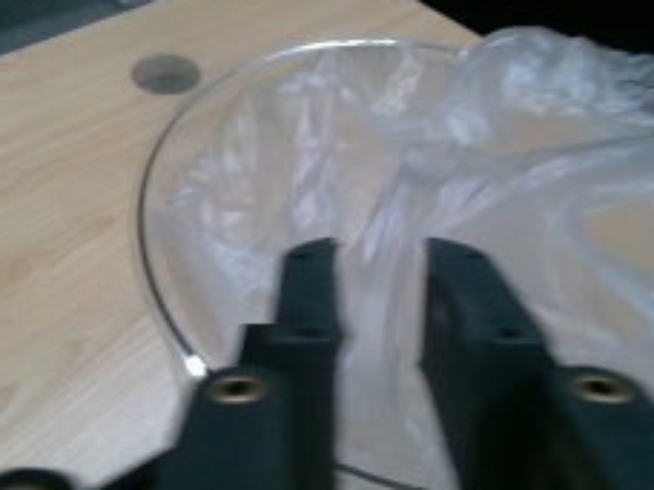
depth of the point at column 107, row 161 relative to the point at column 12, row 414, how much more
Tell me briefly. The point at column 107, row 161 sits 11.1 cm further back.
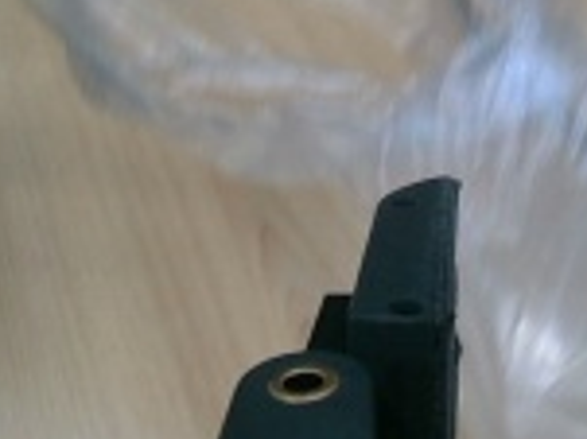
depth of the point at column 138, row 122 relative to the point at column 176, row 304, how much more
Tell me briefly. The point at column 138, row 122 sits 6.4 cm further back.
